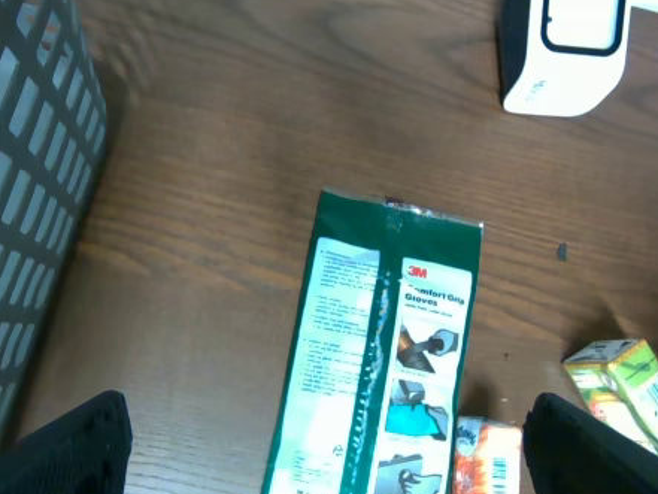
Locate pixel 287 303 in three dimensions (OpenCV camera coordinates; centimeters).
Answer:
(-3.3, 4.4, 37.7)

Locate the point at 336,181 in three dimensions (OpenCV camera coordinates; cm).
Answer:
(0.6, -5.4, 40.4)

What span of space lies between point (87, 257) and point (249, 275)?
122 millimetres

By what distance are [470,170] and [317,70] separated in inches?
6.31

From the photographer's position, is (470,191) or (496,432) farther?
(470,191)

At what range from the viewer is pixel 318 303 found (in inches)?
14.62

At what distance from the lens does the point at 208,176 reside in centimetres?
38.8

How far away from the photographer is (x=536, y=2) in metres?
0.386

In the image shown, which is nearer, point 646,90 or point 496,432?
point 496,432

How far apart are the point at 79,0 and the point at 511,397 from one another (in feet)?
1.590

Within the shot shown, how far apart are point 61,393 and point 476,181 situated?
0.367 meters

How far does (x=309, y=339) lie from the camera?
36.4cm

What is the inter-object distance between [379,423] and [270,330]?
0.105 m

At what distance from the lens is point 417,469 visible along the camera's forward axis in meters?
0.351

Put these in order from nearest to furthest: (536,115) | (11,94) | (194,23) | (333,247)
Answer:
1. (11,94)
2. (333,247)
3. (194,23)
4. (536,115)

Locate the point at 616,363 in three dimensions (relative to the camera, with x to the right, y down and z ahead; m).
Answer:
(0.208, 0.084, 0.350)

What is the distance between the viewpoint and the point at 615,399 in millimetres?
359

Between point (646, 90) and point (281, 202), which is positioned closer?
point (281, 202)

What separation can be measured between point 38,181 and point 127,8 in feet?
0.769

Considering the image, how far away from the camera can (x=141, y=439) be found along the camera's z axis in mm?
341

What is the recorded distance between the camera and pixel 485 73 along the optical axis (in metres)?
0.449

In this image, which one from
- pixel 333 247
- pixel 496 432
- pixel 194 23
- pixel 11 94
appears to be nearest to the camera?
pixel 11 94

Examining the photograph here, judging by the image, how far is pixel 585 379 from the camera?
382 mm
